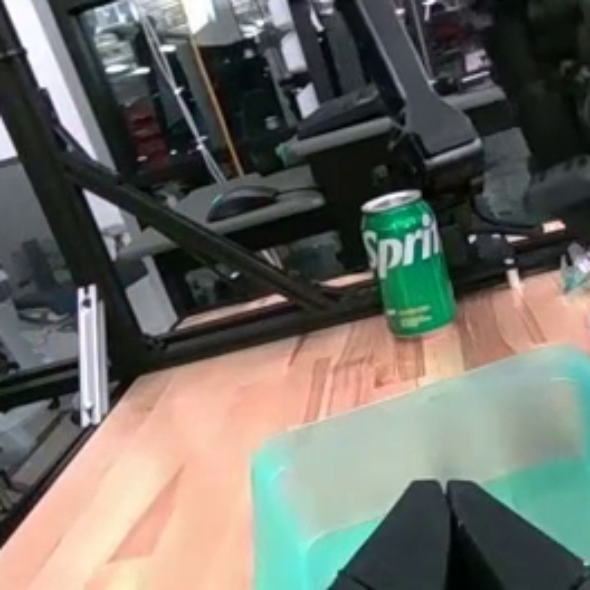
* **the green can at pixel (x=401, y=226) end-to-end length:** 0.12 m
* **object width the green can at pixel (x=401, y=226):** 0.06 m
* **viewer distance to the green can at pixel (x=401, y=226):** 0.61 m
